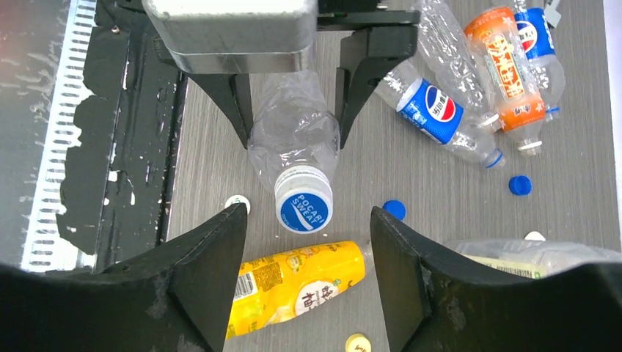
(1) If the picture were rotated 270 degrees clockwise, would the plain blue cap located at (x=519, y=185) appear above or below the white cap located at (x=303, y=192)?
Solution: above
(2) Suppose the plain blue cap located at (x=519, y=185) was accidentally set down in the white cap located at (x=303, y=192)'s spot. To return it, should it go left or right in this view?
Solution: right
